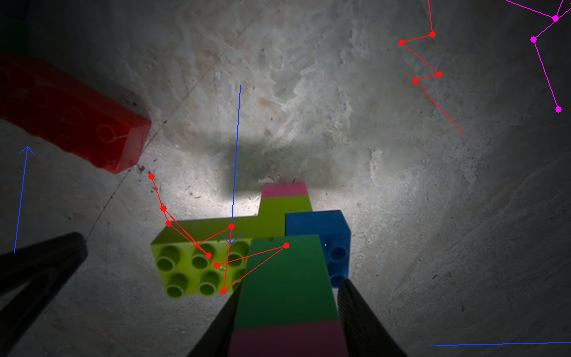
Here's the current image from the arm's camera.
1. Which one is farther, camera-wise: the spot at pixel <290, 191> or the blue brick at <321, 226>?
spot at pixel <290, 191>
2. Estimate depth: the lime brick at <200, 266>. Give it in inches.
3.9
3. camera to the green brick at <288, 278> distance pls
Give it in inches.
2.8
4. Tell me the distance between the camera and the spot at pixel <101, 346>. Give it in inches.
7.6
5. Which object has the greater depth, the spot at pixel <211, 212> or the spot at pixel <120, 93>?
spot at pixel <211, 212>
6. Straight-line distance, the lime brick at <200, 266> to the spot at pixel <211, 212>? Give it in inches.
2.3
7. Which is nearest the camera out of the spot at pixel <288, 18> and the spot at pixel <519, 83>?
spot at pixel <288, 18>
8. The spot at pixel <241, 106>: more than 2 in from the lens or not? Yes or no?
yes
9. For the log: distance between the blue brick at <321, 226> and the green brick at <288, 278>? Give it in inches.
1.4
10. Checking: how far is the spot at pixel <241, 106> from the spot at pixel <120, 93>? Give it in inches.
2.8
